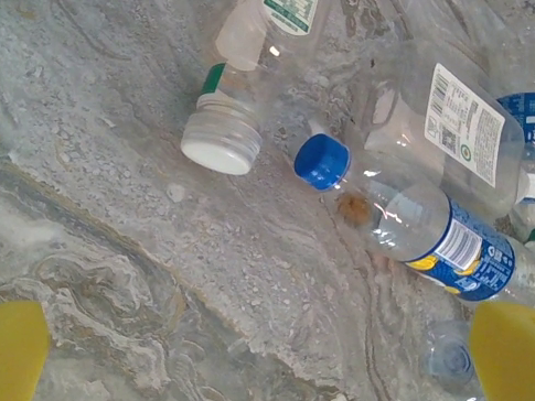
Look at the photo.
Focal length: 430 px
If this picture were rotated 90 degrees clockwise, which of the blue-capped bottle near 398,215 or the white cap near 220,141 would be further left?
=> the blue-capped bottle
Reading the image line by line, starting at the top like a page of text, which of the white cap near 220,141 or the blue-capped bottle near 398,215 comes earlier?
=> the white cap
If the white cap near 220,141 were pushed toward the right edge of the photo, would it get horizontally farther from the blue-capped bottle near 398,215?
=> no
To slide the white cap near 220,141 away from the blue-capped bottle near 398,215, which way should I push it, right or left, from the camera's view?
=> left
